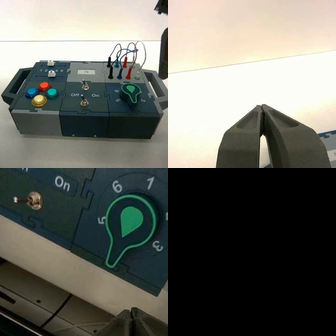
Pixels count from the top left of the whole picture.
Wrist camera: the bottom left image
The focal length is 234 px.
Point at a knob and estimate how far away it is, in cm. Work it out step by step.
Pixel: (131, 224)
Endpoints: (106, 230), (155, 230)
Apparent span = 155 − 106 = 49 px
Actual span ≈ 4.0 cm
Distance = focal length × actual span / apparent span = 234 × 4.0 / 49 = 19.1 cm
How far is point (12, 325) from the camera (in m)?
0.40
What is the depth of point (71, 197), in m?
0.21
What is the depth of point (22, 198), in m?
0.23
